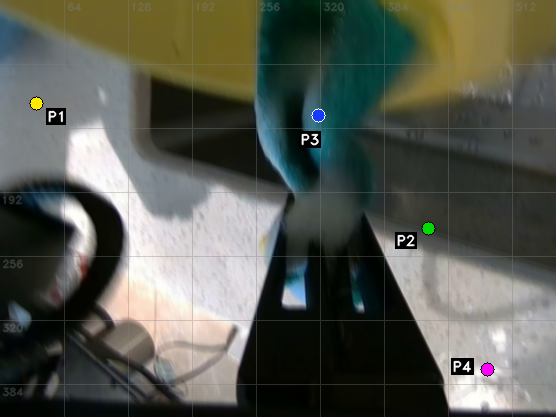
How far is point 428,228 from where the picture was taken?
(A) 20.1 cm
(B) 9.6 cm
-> A
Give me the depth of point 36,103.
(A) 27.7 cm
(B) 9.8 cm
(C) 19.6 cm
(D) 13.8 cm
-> A
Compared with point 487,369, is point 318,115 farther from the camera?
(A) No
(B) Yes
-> A
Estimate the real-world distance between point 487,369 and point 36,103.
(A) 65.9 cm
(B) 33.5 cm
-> B
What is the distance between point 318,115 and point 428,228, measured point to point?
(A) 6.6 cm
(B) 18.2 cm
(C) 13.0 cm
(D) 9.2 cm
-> C
